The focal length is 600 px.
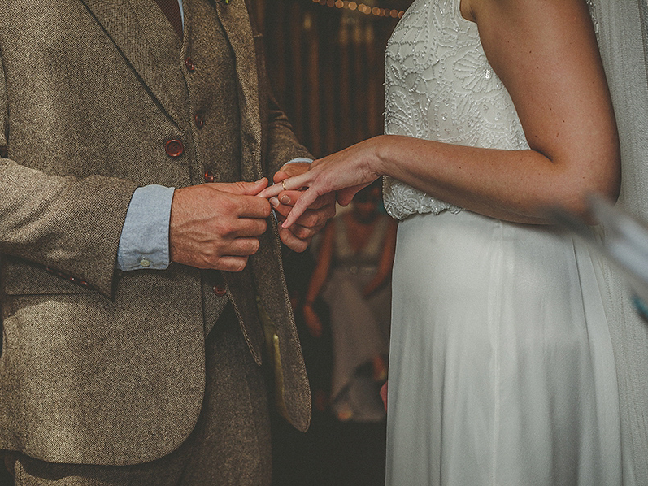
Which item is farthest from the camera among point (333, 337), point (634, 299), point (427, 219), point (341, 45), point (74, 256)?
point (341, 45)

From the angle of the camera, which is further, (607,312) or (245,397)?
(245,397)

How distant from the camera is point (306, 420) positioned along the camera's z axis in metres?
1.43

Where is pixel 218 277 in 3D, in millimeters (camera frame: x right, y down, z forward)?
(-233, 76, 1305)

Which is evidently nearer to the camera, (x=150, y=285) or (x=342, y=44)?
(x=150, y=285)

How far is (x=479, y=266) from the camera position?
3.87 feet

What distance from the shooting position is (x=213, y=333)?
139cm

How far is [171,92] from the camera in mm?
1230

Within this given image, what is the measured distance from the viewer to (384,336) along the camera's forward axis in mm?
4480

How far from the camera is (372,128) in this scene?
5.40 meters

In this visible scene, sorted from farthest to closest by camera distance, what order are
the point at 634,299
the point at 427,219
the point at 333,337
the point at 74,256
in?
the point at 333,337 → the point at 427,219 → the point at 74,256 → the point at 634,299

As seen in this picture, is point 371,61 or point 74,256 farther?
point 371,61

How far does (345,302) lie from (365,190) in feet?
3.35

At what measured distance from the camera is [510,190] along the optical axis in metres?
1.03

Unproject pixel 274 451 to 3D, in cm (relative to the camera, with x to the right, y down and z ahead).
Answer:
(-32, 135, 385)

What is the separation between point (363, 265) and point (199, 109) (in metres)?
3.35

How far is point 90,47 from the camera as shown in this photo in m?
1.17

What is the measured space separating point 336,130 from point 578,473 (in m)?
4.41

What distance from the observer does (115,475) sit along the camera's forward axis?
119cm

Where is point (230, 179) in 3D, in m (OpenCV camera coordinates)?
(-0.22, -0.15, 1.38)

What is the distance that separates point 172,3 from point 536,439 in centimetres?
117

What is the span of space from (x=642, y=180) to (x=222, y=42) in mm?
942

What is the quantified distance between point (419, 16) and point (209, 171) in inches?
21.5
